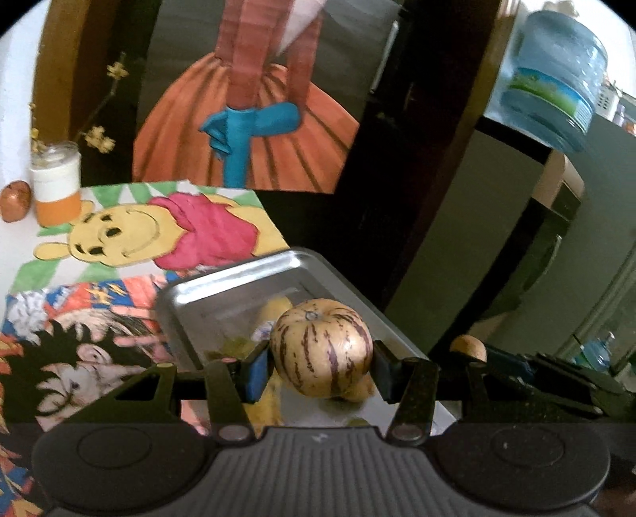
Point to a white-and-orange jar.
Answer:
[56,187]

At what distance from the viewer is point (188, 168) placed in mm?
646

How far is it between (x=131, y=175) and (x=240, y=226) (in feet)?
1.351

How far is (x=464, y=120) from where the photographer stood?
0.614 meters

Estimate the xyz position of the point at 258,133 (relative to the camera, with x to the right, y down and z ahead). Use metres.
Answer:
(-0.157, -0.359, 0.670)

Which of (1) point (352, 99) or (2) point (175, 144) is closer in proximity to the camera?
(2) point (175, 144)

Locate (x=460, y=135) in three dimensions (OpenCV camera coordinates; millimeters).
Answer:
(358, -361, 634)

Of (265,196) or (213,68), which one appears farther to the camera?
(265,196)

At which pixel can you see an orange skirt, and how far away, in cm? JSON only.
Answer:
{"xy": [272, 156], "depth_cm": 73.3}

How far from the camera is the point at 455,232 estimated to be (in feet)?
2.300

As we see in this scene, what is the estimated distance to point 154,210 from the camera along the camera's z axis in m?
0.385

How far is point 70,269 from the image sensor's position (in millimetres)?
251

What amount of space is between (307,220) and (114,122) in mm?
646

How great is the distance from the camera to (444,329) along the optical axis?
749 mm

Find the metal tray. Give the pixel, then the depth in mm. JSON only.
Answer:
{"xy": [239, 286], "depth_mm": 308}

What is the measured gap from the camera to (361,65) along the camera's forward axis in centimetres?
65.3

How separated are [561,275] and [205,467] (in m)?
0.962

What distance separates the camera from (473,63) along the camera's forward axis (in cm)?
53.8

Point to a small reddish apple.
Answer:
(16, 201)

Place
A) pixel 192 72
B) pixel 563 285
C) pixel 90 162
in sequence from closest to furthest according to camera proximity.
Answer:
pixel 90 162 < pixel 192 72 < pixel 563 285

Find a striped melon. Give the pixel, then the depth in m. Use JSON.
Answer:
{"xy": [323, 346], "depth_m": 0.118}

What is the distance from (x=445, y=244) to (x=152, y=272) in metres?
0.684
